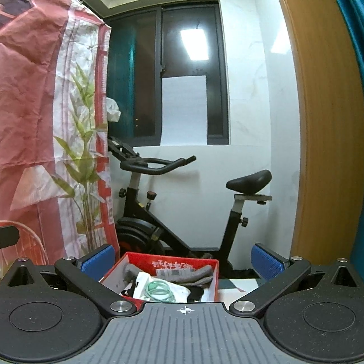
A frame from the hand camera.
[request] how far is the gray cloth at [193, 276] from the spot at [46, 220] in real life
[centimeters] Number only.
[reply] 52.5
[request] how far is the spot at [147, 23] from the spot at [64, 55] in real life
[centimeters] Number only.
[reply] 123.3
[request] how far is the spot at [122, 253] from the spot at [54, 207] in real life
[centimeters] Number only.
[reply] 65.9
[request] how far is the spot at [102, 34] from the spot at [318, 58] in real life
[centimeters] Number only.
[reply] 103.6
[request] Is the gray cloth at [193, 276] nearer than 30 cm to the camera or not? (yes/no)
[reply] no
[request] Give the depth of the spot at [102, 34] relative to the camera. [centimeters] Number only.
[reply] 85.6
